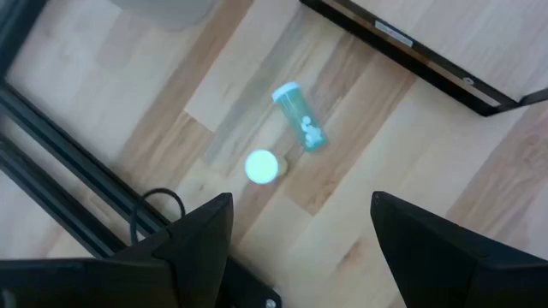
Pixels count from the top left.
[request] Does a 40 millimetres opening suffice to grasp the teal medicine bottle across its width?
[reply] yes
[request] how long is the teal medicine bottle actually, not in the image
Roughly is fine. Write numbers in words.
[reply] sixty-six millimetres
